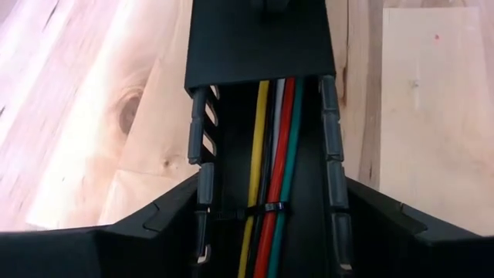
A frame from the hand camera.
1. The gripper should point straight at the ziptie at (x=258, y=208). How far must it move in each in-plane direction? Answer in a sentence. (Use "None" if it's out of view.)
Pointing the fingers straight at the ziptie at (x=258, y=208) calls for a shift of 0.6 cm left and 0.5 cm down.
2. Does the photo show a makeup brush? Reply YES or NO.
NO
